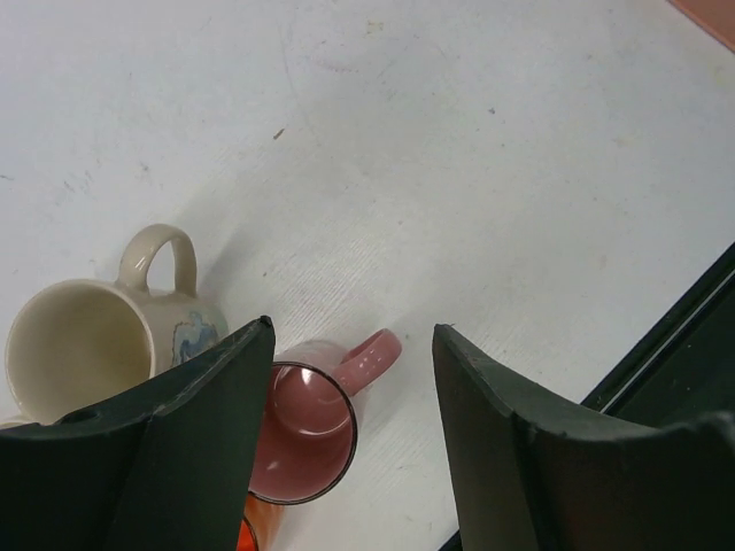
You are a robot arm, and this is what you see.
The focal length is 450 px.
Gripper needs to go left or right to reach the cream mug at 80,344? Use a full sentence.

To center on the cream mug at 80,344, the arm must translate left.

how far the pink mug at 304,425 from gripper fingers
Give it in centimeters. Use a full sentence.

The pink mug at 304,425 is located 25.7 cm from the end effector's fingertips.

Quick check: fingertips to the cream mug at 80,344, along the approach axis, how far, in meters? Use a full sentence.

Along the gripper's pointing direction, the cream mug at 80,344 lies ahead of the fingertips by 0.075 m.

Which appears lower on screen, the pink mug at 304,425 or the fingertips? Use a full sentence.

The pink mug at 304,425 is lower in the camera image.

